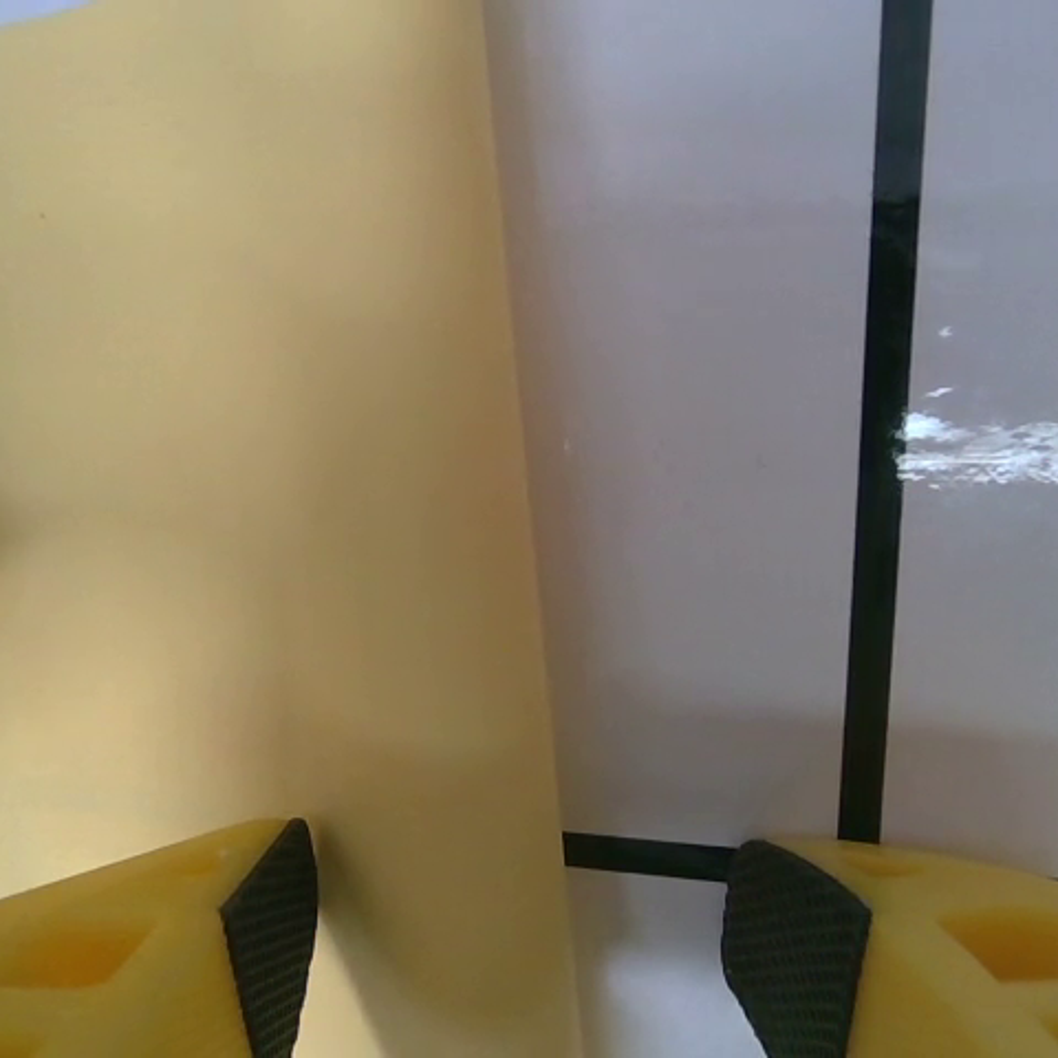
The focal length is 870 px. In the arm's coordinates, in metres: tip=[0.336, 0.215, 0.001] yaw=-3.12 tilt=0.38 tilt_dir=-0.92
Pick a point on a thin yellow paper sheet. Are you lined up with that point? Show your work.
Thin yellow paper sheet: at (170, 468)
Going straight down, the gripper lands at: (538, 859)
Error right in the picture: about -0.035 m
Error up in the picture: about 0.043 m
Picture right, in the arm's axes = (cos(yaw), sin(yaw)) = (cos(-3.12), sin(-3.12)) = (-1.000, -0.022)
Picture up, in the arm's axes = (-sin(yaw), cos(yaw)) = (0.022, -1.000)
Move = error right * picture right + error up * picture up = -0.035 * (-1.000, -0.022) + 0.043 * (0.022, -1.000) = (0.036, -0.042) m
New position = tip + move = (0.336, 0.215) + (0.036, -0.042) = (0.372, 0.173) m
Length of the move = sqrt(0.036^2 + (-0.042)^2) = 0.055 m
Lined up (within 0.02 m)? 0.055 >= 0.02, so no
